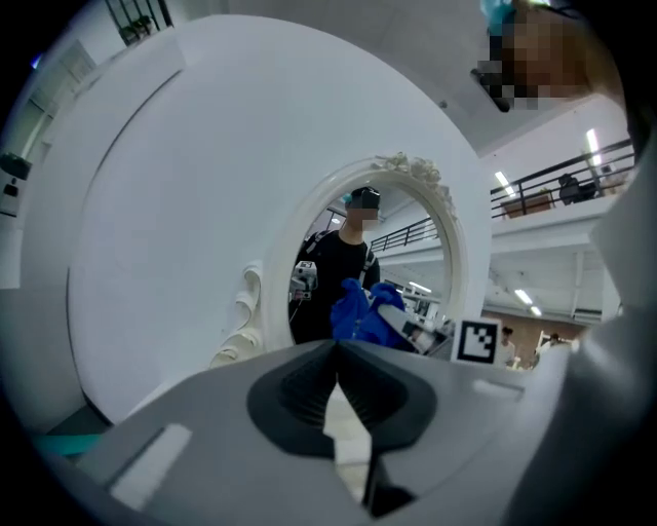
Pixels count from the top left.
Q1. Pixel column 310, row 180: more than 0.7 m from the lens or not?
A1. No

Q2. farther from camera: pixel column 470, row 211 than pixel column 267, row 359?
A2. Yes

Q3. Now determine: pixel column 188, row 264 or pixel column 325, row 159, which is farther from the camera? Answer in a sentence.
A3. I'd go with pixel column 325, row 159.

Q4. Estimate, in the real 3D scene, the distance from pixel column 229, row 150 to pixel column 241, row 197. Use metres. Tell me briefly.
A4. About 0.136 m, straight-line.

Q5. What distance is pixel column 229, row 150 from the camera at? Use metres. Tell me briefly.
A5. 0.272 m from the camera.

Q6. Work out how far pixel column 241, row 197 is from the camera's viewpoint. Use metres. Tell me briefly.
A6. Estimated at 0.280 m.

Q7. Roughly how far is pixel column 310, row 180 from pixel column 470, row 211 in the actual scene? Use metres. Tell me briefly.
A7. 0.606 m

Q8. Compute the norm of the vector from pixel column 325, row 159 to pixel column 188, row 264. Use metres. Tell me briefly.
A8. 0.379 m or so.

